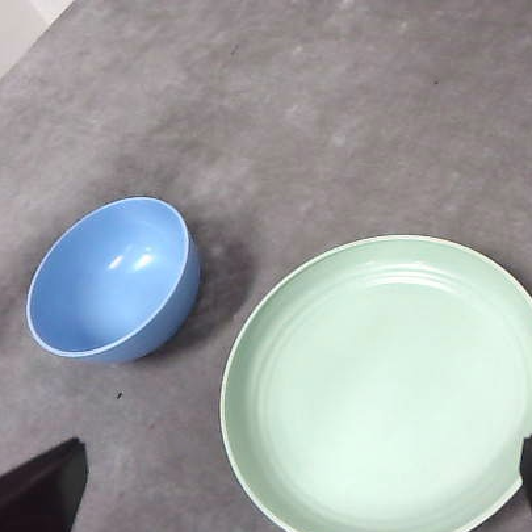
the bowl @ (116, 279) lateral side relative to the gripper: left
the plate @ (388, 392) left-right offset from the gripper axis (centimeters; use signs: + is left): -5.2
gripper advance needed to reach the bowl @ (116, 279) (centimeters): 36.5
